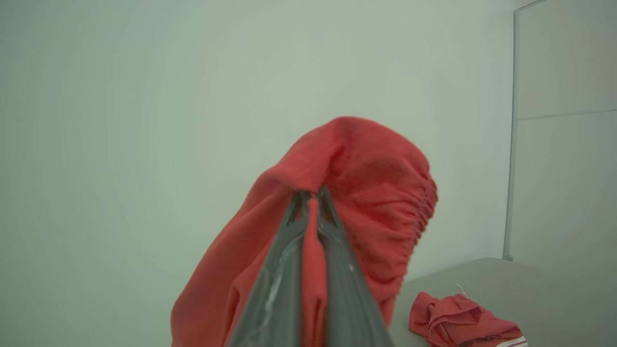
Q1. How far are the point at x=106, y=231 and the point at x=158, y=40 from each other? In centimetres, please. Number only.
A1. 38.1

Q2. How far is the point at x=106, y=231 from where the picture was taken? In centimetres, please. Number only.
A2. 43.1

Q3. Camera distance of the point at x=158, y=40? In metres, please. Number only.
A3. 0.425

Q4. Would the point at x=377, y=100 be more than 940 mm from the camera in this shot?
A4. No

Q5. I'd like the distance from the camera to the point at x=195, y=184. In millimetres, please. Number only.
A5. 505

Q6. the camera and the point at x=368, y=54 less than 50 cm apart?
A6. No

